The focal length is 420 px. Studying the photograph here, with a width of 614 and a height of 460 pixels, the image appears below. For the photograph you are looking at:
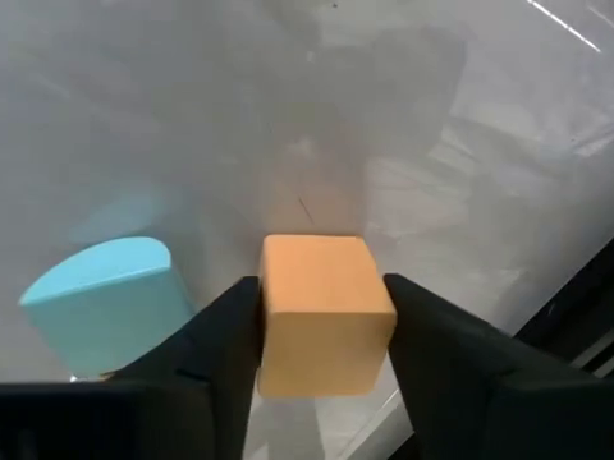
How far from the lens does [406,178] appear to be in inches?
4.53

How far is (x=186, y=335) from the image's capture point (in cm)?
7.2

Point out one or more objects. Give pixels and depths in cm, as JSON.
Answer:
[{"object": "pale teal block", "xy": [110, 313], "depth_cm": 10.6}, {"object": "orange cube", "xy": [320, 325], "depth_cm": 9.2}]

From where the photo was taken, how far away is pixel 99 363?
11.5cm

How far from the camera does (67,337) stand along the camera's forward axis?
0.109 metres

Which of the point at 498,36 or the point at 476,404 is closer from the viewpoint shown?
the point at 476,404

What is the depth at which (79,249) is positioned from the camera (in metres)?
0.118

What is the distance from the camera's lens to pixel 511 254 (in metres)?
0.134

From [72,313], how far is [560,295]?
0.152 m

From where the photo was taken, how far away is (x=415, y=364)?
8.9 cm

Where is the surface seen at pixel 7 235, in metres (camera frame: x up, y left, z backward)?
(-0.002, 0.084, -0.113)

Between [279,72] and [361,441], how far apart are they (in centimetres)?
16.4

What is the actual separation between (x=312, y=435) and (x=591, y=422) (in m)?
0.155

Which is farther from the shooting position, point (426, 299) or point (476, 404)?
point (426, 299)

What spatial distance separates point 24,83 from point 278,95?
0.190 ft

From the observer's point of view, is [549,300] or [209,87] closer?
[209,87]

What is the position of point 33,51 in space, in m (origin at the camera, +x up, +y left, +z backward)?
(0.039, 0.060, -0.088)

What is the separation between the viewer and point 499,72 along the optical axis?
101mm
